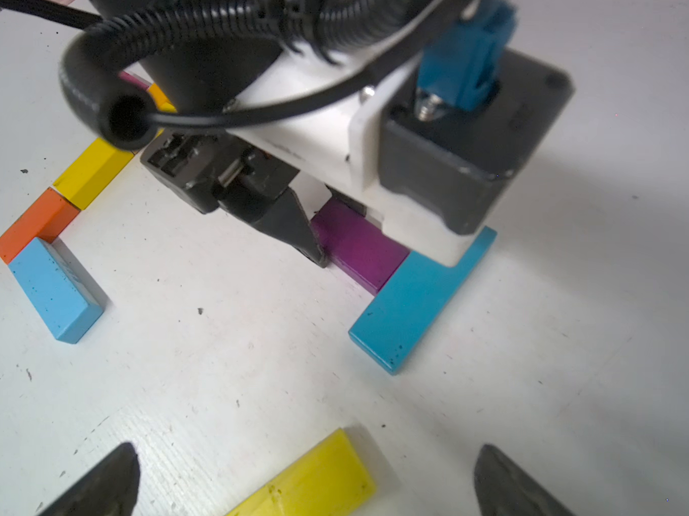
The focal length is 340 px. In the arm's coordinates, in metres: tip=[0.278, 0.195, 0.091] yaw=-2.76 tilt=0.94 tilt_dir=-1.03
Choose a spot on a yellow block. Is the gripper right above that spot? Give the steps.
Yellow block: at (277, 509)
Spot straight below the gripper: (332, 457)
Error right in the picture ≈ -0.026 m
Error up in the picture ≈ -0.020 m
Picture right, in the arm's axes = (cos(yaw), sin(yaw)) = (cos(-2.76), sin(-2.76)) = (-0.928, -0.372)
Picture up, in the arm's axes = (-sin(yaw), cos(yaw)) = (0.372, -0.928)
Move = error right × picture right + error up × picture up = -0.026 × (-0.928, -0.372) + (-0.020) × (0.372, -0.928) = (0.017, 0.028) m
New position = tip + move = (0.278, 0.195) + (0.017, 0.028) = (0.295, 0.223) m
Distance to move = √(0.017² + 0.028²) = 0.033 m
Lined up (within 0.02 m)? 0.033 ≥ 0.02, so no
